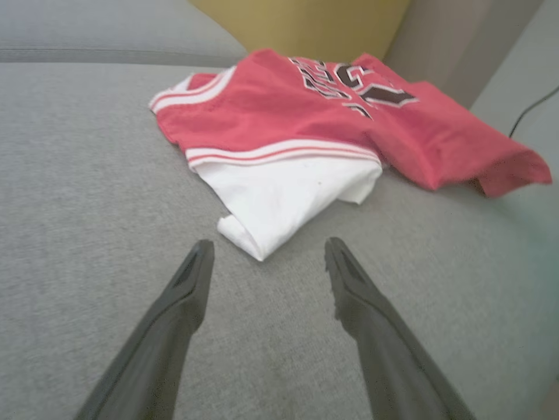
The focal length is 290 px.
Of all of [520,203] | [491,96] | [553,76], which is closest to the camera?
[520,203]

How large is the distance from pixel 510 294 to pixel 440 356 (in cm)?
10.7

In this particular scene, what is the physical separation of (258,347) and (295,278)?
0.046 m

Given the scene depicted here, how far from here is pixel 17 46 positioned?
1.274 ft

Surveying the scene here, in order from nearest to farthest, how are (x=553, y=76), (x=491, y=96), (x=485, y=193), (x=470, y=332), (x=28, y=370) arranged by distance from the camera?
(x=28, y=370) < (x=470, y=332) < (x=485, y=193) < (x=553, y=76) < (x=491, y=96)

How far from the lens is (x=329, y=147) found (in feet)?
0.759

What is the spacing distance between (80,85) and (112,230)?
18.6 cm

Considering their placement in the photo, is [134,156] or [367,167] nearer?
[134,156]

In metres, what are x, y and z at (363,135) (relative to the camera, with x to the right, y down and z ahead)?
(0.070, -0.063, 0.246)

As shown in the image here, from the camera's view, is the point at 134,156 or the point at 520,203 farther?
the point at 520,203

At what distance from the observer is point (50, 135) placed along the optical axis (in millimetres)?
190

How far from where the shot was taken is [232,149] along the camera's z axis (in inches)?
8.63

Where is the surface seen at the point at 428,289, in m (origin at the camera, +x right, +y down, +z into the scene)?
(0.103, 0.055, 0.198)

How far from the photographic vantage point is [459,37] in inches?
25.08

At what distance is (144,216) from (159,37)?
0.491 m

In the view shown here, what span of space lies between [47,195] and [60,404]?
0.368 feet

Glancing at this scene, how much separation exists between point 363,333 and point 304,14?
0.651 metres

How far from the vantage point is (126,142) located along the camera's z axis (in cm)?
20.4

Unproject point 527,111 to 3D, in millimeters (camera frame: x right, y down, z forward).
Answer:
(648, -258, 754)

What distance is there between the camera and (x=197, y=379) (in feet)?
0.389

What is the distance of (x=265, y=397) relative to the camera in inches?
4.86

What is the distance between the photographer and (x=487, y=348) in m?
0.187

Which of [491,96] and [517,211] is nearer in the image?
[517,211]
